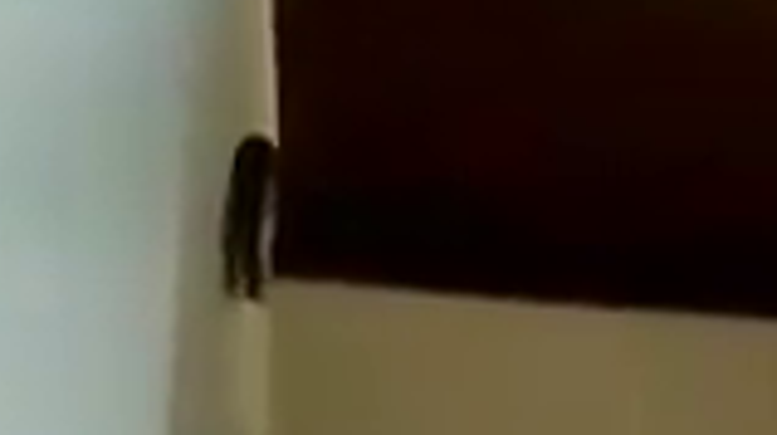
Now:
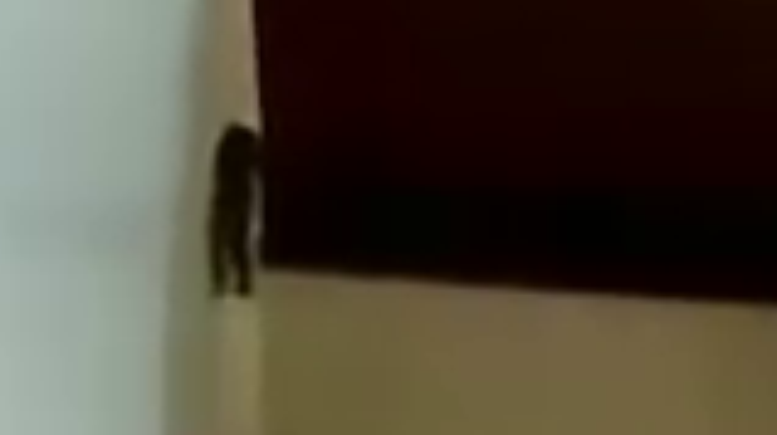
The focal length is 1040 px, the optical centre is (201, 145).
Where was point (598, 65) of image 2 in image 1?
[599, 78]
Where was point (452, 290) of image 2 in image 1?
[456, 304]
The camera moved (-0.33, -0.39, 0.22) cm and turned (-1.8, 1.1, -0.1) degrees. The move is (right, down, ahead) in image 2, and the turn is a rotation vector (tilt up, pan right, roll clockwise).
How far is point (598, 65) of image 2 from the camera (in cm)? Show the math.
Match in image 1: (599, 78)
Lens distortion: too large to triangulate
Estimated depth ≈ 20.6 cm
